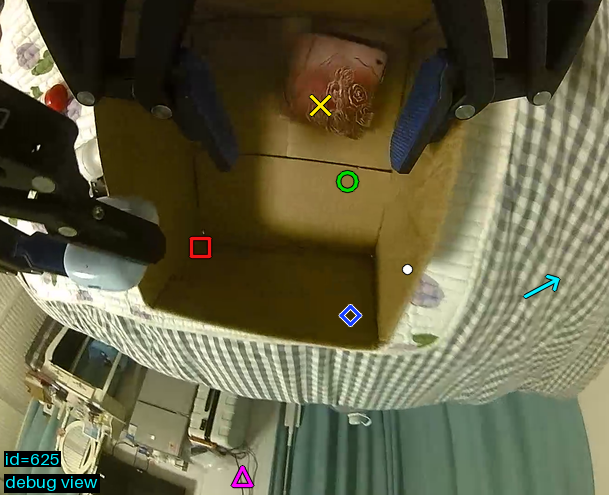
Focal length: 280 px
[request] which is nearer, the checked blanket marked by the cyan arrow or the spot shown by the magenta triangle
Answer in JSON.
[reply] {"answer": "checked blanket marked by the cyan arrow"}
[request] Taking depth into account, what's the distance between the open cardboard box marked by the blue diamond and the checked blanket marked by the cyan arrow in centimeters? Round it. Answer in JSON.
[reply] {"answer_cm": 24}
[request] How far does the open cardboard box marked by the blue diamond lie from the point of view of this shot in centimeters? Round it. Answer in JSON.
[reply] {"answer_cm": 21}
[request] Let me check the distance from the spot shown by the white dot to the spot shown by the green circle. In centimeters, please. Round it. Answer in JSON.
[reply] {"answer_cm": 10}
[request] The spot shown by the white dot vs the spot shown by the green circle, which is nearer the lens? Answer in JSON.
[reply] {"answer": "spot shown by the white dot"}
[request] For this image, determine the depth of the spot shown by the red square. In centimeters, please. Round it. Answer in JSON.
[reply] {"answer_cm": 26}
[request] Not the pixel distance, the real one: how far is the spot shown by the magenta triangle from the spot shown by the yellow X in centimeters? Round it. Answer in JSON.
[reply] {"answer_cm": 215}
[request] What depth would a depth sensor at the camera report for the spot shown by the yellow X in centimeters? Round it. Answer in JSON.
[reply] {"answer_cm": 18}
